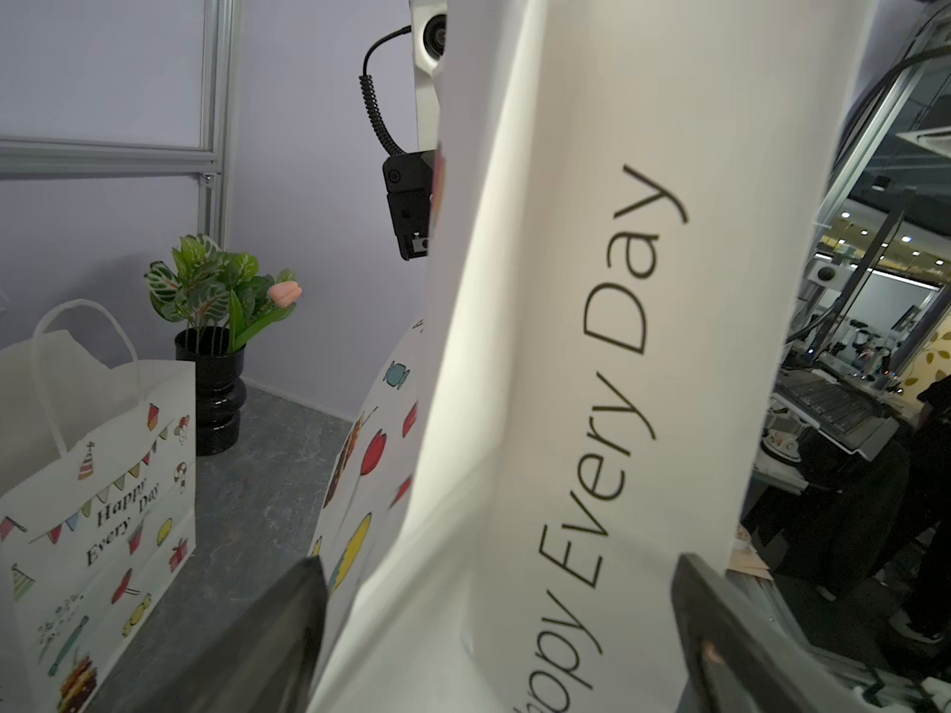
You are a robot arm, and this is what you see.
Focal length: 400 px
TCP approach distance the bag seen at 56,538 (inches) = 5.8
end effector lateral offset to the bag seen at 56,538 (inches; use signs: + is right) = -13.0
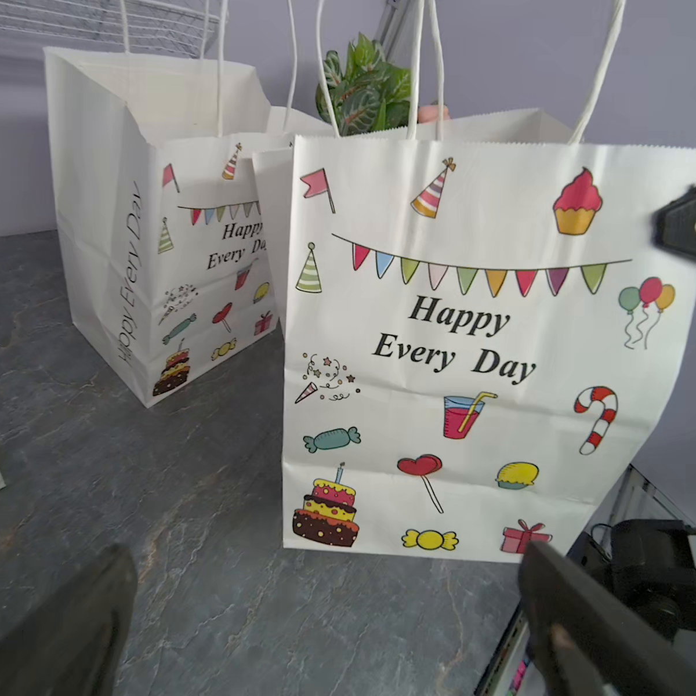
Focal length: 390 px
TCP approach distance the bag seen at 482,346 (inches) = 4.5
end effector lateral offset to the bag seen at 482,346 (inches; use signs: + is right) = 3.3
